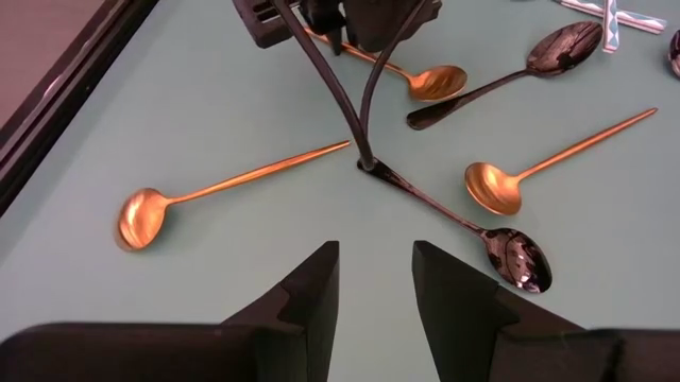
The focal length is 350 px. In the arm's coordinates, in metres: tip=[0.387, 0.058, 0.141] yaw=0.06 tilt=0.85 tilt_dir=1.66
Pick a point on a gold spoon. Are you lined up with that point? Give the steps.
Gold spoon: pixel (492, 185)
Going straight down, the gripper lands at: (365, 323)
Gap right in the image ≈ 0.099 m
Gap up in the image ≈ 0.096 m
Image right, in the arm's axes = (cos(yaw), sin(yaw)) = (cos(0.06), sin(0.06)) = (0.998, 0.060)
Image up, in the arm's axes = (-sin(yaw), cos(yaw)) = (-0.060, 0.998)
Move = gap right × image right + gap up × image up = 0.099 × (0.998, 0.060) + 0.096 × (-0.060, 0.998) = (0.093, 0.102) m
New position = tip + move = (0.387, 0.058) + (0.093, 0.102) = (0.480, 0.160) m
Length of the move = √(0.093² + 0.102²) = 0.138 m
Lined up (within 0.02 m)? 0.138 ≥ 0.02, so no
